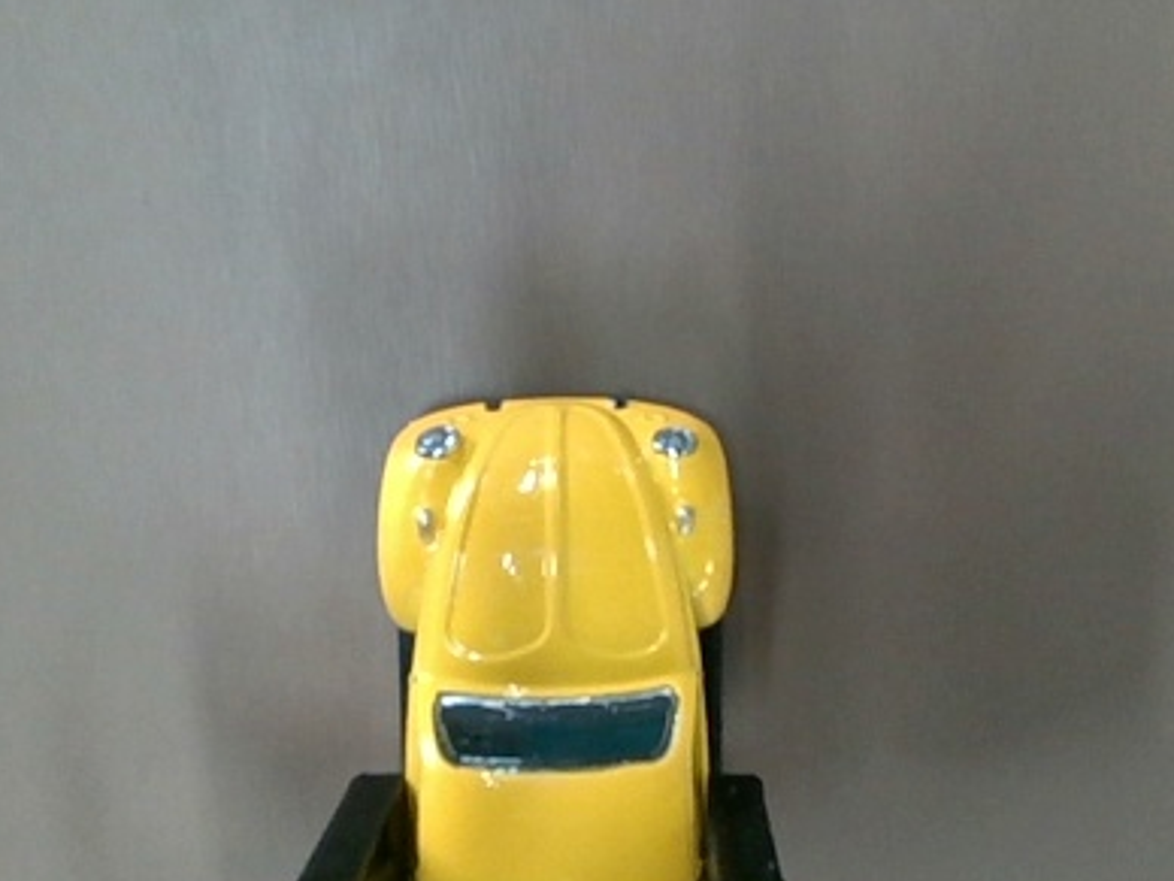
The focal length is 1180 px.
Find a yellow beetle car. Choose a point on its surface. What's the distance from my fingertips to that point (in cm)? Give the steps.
Where the fingertips would meet: pixel (553, 838), depth: about 16.4 cm
Yellow beetle car: pixel (552, 549), depth: about 14.5 cm
Ahead = object depth - fingertip depth = 14.5 - 16.4 = -1.9 cm
Right of the fingertips: about 0.1 cm
Down from the fingertips: about -4.3 cm
Straight-line distance = sqrt(ahead^2 + right^2 + down^2) = sqrt((-1.9)^2 + 0.1^2 + (-4.3)^2) = 4.7 cm
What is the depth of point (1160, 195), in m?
0.168
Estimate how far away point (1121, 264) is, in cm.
16.9
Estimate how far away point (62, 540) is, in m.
0.170
